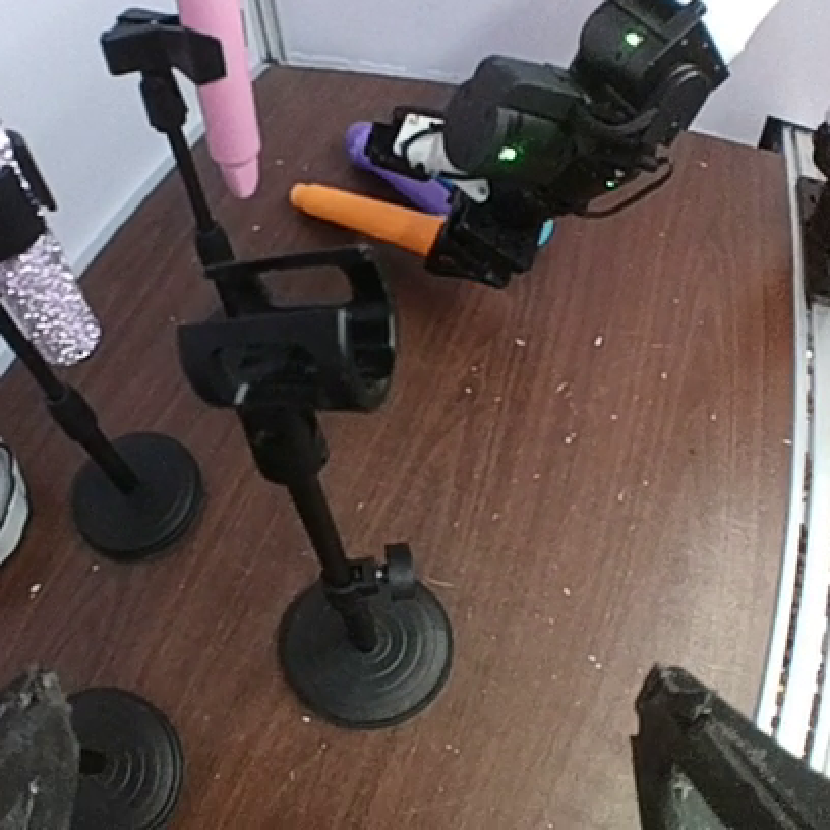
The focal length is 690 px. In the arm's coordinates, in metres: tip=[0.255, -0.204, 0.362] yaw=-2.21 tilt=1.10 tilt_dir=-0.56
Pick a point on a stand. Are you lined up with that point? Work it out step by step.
Stand: at (363, 635)
Where the gripper would land, going straight down: (434, 796)
Offset right in the image ≈ -0.039 m
Offset up in the image ≈ 0.097 m
Image right, in the arm's axes = (cos(yaw), sin(yaw)) = (cos(-2.21), sin(-2.21)) = (-0.597, -0.803)
Image up, in the arm's axes = (-sin(yaw), cos(yaw)) = (0.803, -0.597)
Move = offset right × image right + offset up × image up = -0.039 × (-0.597, -0.803) + 0.097 × (0.803, -0.597) = (0.101, -0.027) m
Target = tip + move = (0.255, -0.204) + (0.101, -0.027) = (0.356, -0.231) m
Distance to move = √(0.101² + (-0.027)²) = 0.105 m
Lined up (within 0.02 m)? 0.105 ≥ 0.02, so no
